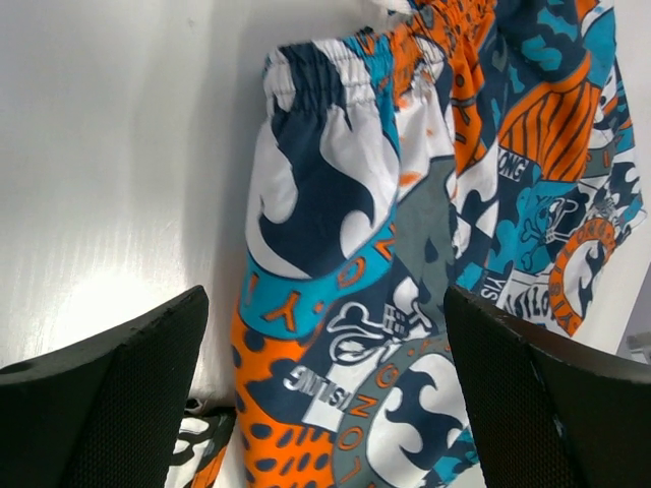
[request] With respect to the gripper, is the camouflage shorts at (199, 447) located on the left or on the right? Answer in JSON.
[reply] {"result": "left"}
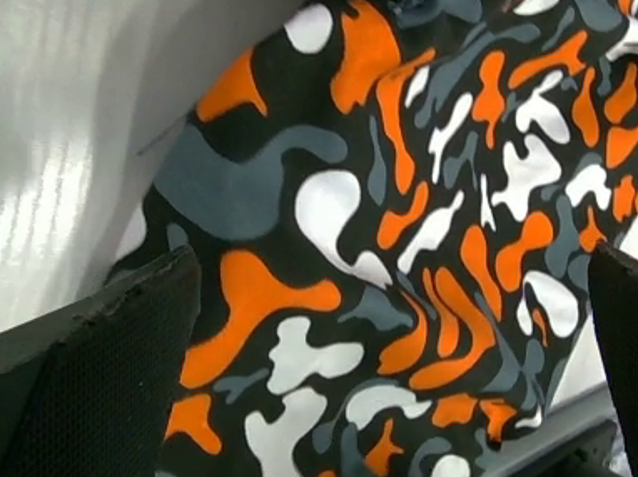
[request] With respect to the gripper, is the camouflage fabric at (426, 159) located on the left or on the right? Answer in JSON.
[reply] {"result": "right"}
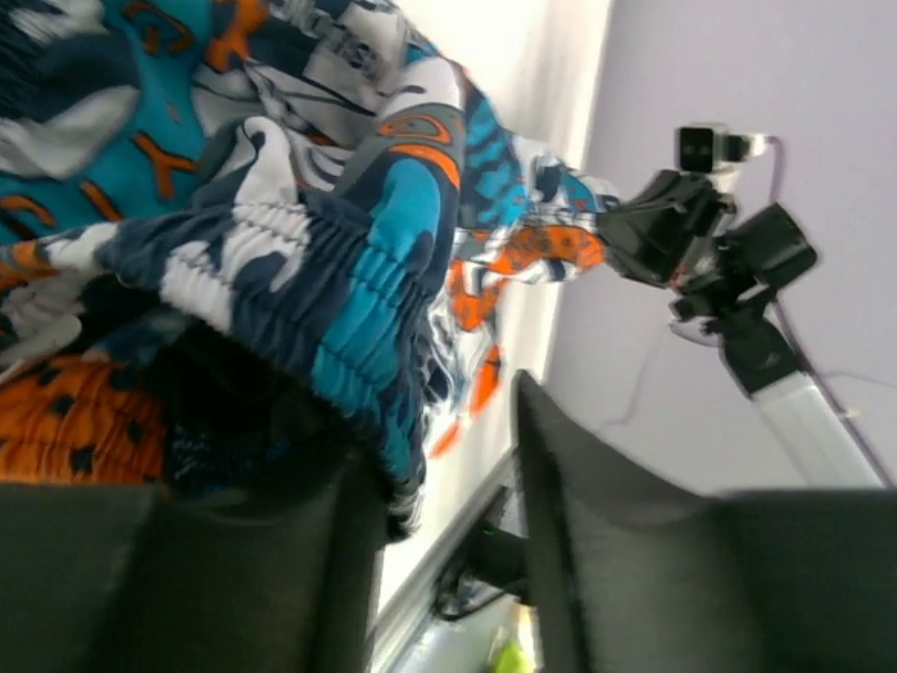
[request] With respect to the gripper, is the gathered waistband at (347, 276) located on the left or on the right? Answer in JSON.
[reply] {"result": "left"}
